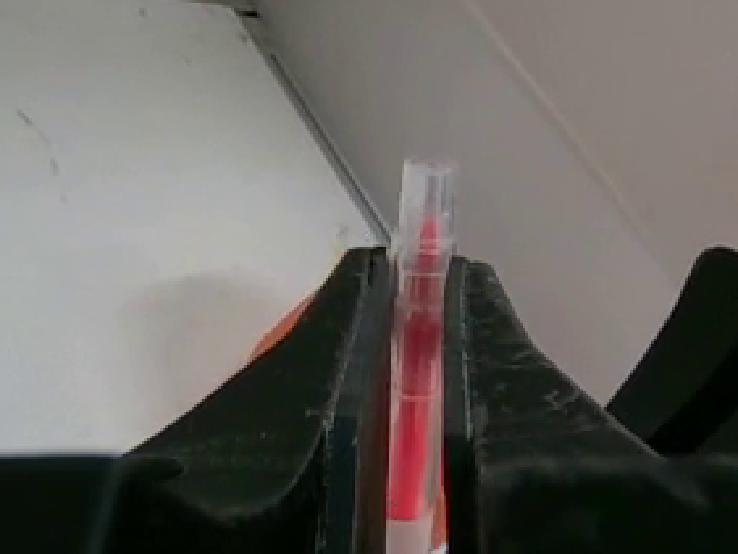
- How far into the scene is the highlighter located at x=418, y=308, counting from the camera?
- 13.4 centimetres
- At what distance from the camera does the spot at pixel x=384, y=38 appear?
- 85.6 centimetres
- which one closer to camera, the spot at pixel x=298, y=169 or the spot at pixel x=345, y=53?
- the spot at pixel x=298, y=169
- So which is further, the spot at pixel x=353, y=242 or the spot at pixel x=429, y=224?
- the spot at pixel x=353, y=242
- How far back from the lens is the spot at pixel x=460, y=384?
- 9.6 centimetres
